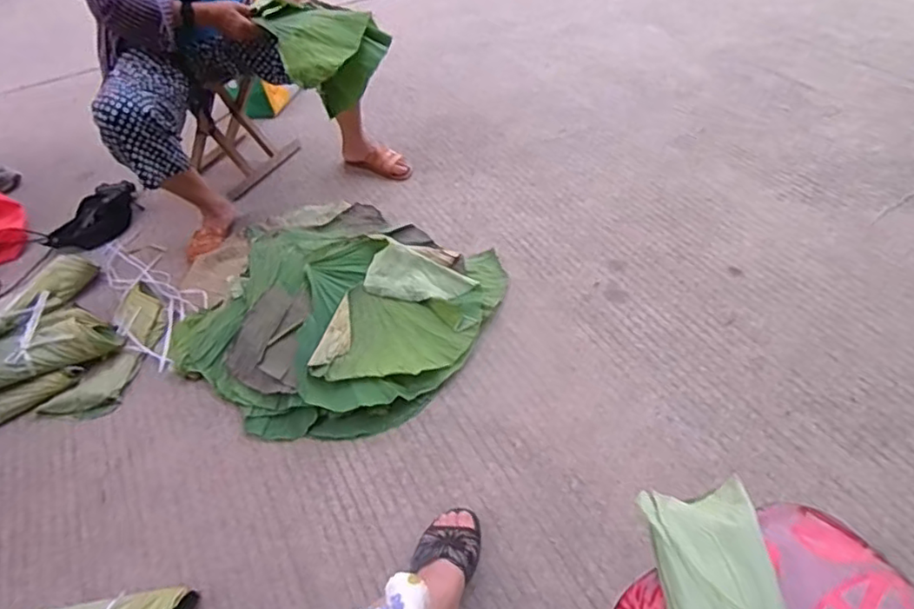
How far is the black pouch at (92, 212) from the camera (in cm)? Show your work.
Edges: (58, 250), (128, 180)
Physical size ≈ 27.7 cm
Size in the image = √((128 − 58)² + (250 − 180)²) = 99 px
Focal length ≈ 610 px
Distance from the camera = focal length × physical size ÷ size in the image = 610 × 27.7 ÷ 99 = 170.7 cm
